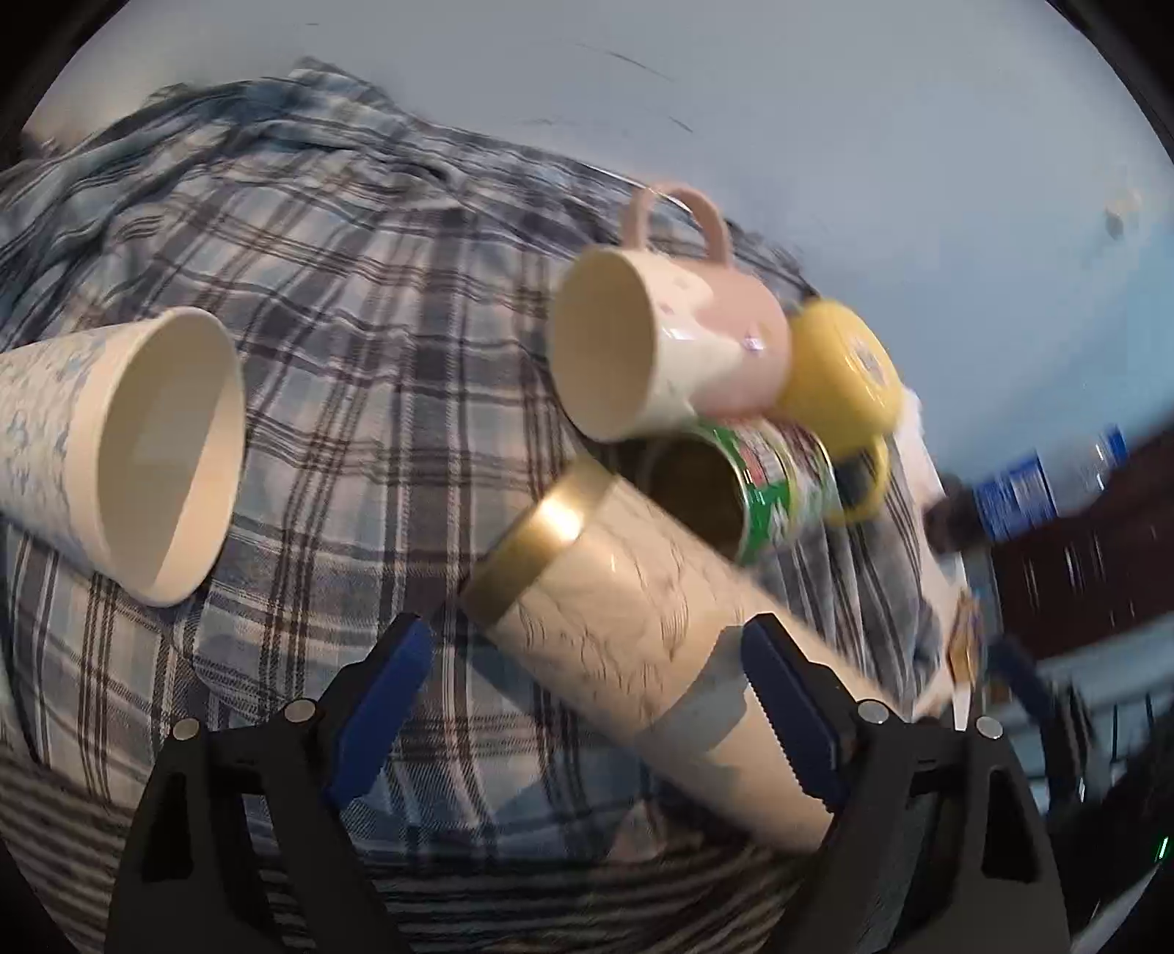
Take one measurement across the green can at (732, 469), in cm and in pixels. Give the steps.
Actual span ≈ 5.6 cm
Endpoints: (708, 421), (771, 545)
Span in the image = sqrt((771 - 708)^2 + (545 - 421)^2) = 139 px
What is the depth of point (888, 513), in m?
0.248
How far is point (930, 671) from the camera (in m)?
0.247
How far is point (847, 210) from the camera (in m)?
0.370
